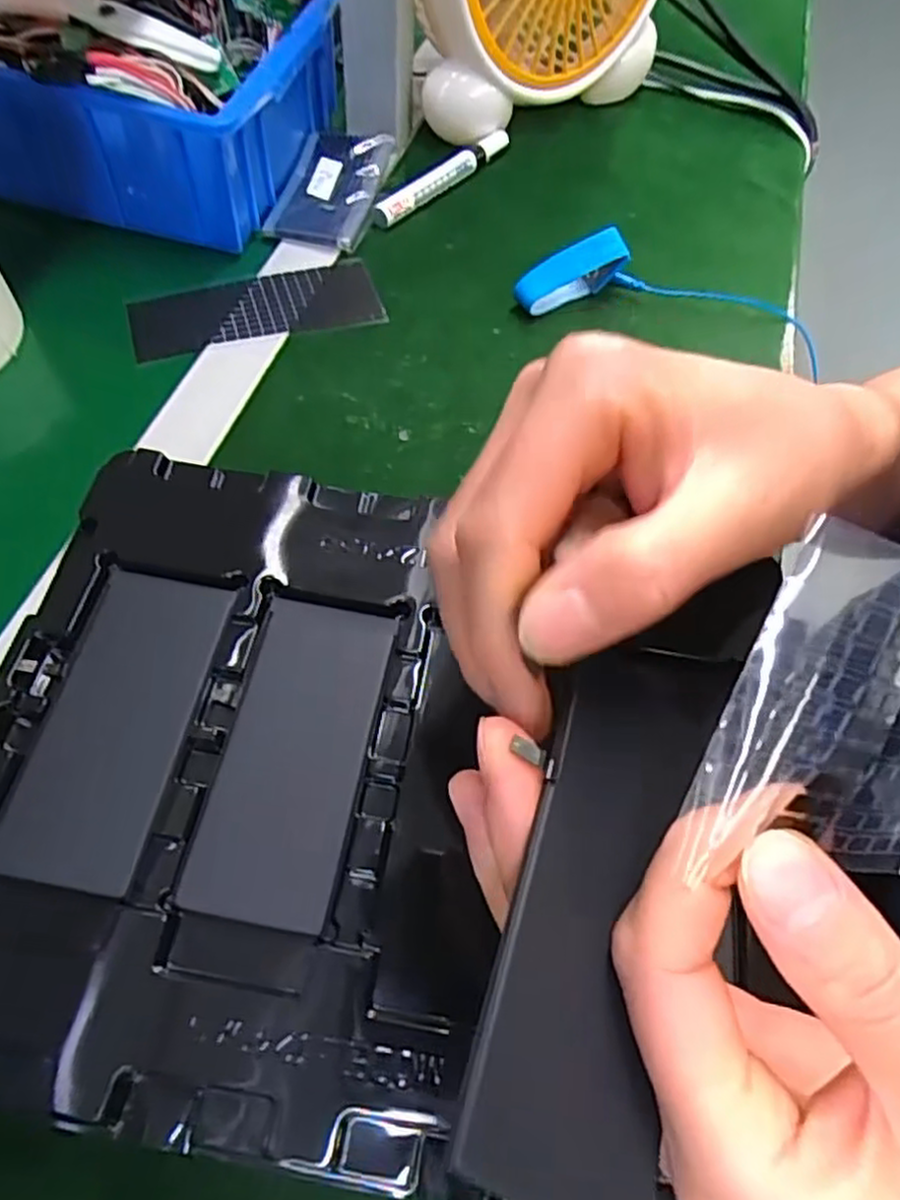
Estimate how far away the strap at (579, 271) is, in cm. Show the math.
Edges: (516, 302), (627, 246)
Actual size across the view ≈ 7.6 cm
Size in the image = √((627 - 516)² + (302 - 246)²) = 124 px
Focal length ≈ 720 px
Distance = focal length × actual size / size in the image = 720 × 7.6 / 124 = 44.1 cm
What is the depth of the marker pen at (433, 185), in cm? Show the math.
Edges: (374, 221), (509, 136)
Actual size across the view ≈ 11.2 cm
Size in the image = √((509 - 374)² + (221 - 136)²) = 160 px
Distance = focal length × actual size / size in the image = 720 × 11.2 / 160 = 50.4 cm
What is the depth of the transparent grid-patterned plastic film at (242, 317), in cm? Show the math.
Edges: (130, 332), (377, 292)
Actual size across the view ≈ 15.2 cm
Size in the image = √((377 - 130)² + (332 - 292)²) = 250 px
Distance = focal length × actual size / size in the image = 720 × 15.2 / 250 = 43.8 cm
